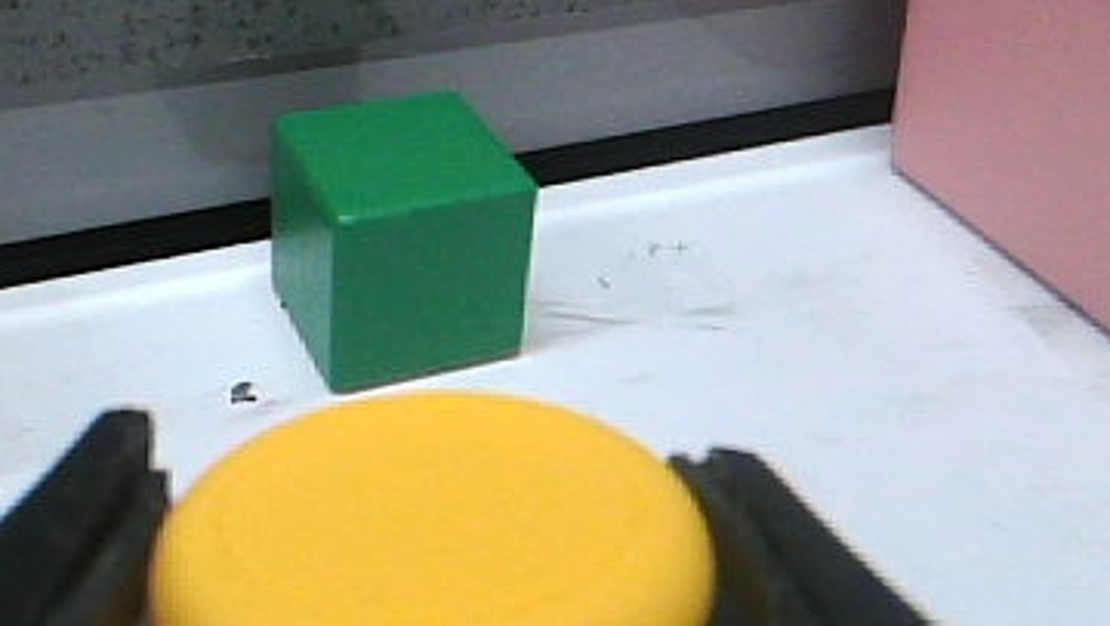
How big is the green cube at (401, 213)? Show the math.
Physical size: about 6.5 cm
Opposite edges: (385, 103), (424, 371)
Size in pixels = sqrt((424 - 385)^2 + (371 - 103)^2) = 271 px
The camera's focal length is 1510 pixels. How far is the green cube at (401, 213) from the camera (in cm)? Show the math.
Distance from the camera = focal length * physical size / size in pixels = 1510 * 6.5 / 271 = 36.2 cm
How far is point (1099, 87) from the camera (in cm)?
36.6
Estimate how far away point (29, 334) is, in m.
0.36
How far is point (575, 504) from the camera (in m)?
0.10
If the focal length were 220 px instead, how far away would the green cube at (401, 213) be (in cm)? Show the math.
Distance from the camera = focal length * physical size / size in pixels = 220 * 6.5 / 271 = 5.3 cm
